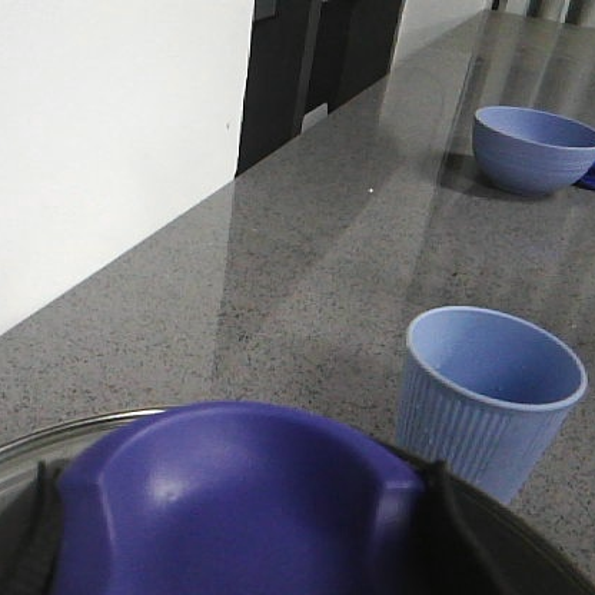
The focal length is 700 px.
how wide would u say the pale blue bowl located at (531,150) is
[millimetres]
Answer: about 128 millimetres
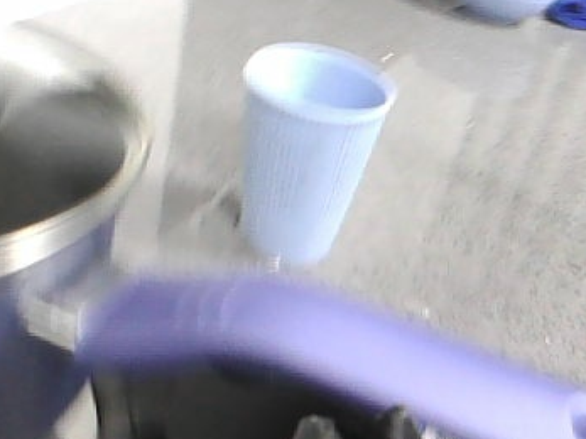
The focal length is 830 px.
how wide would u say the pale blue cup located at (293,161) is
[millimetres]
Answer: about 68 millimetres
